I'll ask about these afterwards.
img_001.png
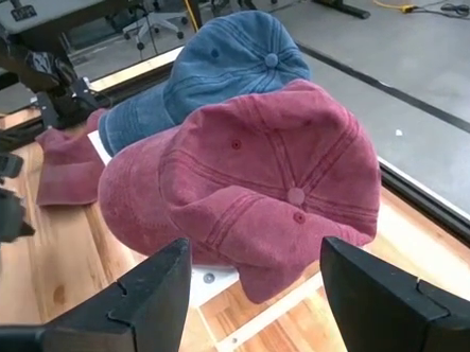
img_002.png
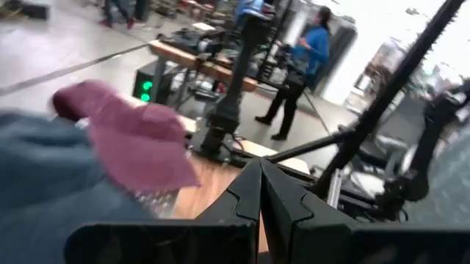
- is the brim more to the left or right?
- left
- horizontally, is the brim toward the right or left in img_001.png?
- left
